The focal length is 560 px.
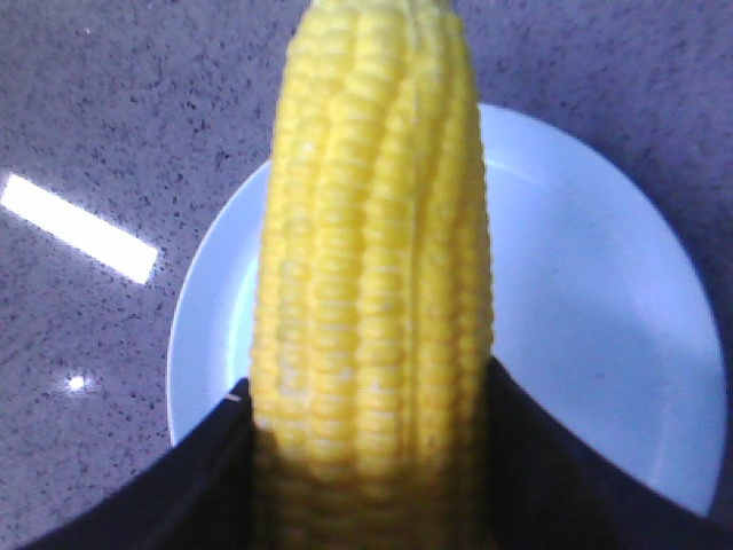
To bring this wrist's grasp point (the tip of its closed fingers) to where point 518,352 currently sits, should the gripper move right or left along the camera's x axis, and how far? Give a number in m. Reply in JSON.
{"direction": "right", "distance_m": 0.048}

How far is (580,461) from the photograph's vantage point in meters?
0.074

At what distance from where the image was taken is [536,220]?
187 millimetres

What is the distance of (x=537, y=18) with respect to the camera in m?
0.207

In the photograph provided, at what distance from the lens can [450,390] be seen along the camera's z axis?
88 millimetres

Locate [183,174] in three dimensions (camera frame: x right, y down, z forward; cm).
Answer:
(-8.0, -3.9, 25.2)

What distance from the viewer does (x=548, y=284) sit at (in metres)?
0.185

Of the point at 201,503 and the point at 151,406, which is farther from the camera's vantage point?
the point at 151,406

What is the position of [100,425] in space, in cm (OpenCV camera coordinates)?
(-11.3, 7.1, 24.5)

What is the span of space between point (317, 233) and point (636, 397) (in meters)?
0.124

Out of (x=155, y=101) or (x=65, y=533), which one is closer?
(x=65, y=533)

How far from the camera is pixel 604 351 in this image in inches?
6.90

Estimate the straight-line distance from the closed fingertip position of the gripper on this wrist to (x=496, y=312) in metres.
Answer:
0.085

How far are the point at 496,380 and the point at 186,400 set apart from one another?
151 mm

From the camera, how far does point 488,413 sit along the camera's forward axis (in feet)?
0.308

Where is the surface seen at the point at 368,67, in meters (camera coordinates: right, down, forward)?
(0.001, -0.032, 0.093)

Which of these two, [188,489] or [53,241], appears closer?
[188,489]

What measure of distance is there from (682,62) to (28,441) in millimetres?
304

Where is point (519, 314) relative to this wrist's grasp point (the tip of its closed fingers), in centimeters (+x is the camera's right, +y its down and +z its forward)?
(4.9, -1.4, 7.0)

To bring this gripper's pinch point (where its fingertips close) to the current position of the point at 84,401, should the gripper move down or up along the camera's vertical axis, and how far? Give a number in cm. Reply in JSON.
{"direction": "down", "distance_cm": 3.0}

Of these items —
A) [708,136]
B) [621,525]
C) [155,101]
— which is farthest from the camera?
[155,101]

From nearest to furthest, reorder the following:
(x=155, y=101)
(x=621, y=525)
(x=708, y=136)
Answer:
(x=621, y=525), (x=708, y=136), (x=155, y=101)

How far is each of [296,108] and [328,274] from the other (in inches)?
1.18

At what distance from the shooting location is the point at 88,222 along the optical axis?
26.8 centimetres

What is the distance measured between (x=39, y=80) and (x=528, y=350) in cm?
27.8

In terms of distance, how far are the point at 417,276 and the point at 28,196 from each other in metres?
0.266

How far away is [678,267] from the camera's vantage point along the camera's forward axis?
0.519ft
